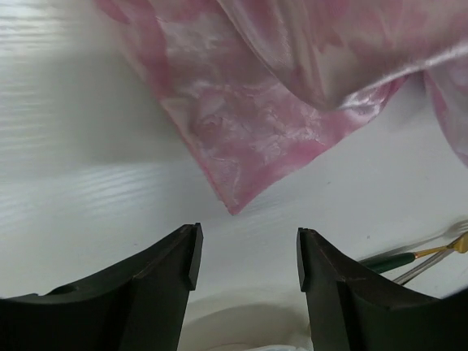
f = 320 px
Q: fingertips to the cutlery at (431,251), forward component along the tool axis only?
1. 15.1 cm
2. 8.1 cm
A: 2. 8.1 cm
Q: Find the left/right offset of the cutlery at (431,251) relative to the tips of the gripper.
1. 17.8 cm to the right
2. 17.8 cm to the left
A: 1. 17.8 cm to the right
